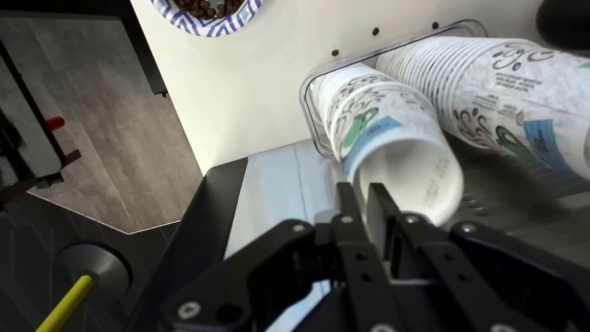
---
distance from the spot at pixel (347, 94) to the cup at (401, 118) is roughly 80 mm
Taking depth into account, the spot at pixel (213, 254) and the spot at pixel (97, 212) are 1549 mm apart.
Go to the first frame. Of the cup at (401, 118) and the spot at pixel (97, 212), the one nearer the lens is the cup at (401, 118).
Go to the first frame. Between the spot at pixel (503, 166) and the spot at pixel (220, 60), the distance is 369 mm.
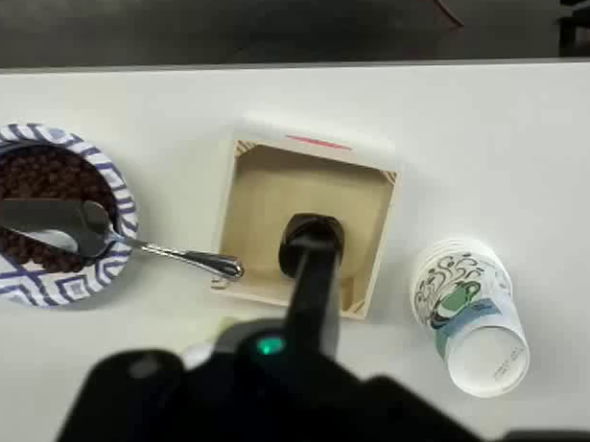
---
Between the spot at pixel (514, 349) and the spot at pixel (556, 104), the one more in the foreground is the spot at pixel (514, 349).
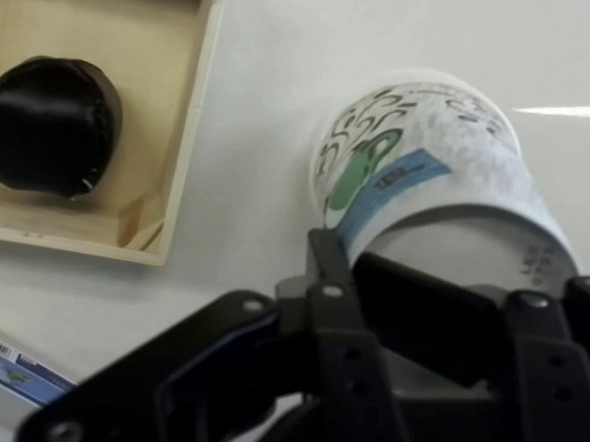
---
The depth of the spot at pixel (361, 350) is 101 mm.
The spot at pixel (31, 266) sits 263 mm from the camera.
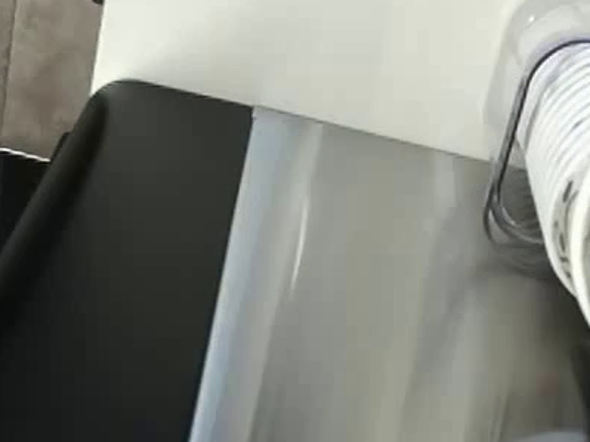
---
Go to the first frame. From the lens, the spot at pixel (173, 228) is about 1634 mm away.
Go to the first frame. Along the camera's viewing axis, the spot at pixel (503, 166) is 314 mm out.
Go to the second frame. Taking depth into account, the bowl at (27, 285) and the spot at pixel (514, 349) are 397 mm apart.
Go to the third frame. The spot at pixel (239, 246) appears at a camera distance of 287 mm.
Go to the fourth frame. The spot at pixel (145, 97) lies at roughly 550 mm from the camera.
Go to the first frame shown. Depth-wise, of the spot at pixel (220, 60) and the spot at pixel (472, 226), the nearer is the spot at pixel (472, 226).
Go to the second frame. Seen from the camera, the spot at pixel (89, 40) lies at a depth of 1494 mm.
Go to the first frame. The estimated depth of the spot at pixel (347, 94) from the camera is 282 mm.
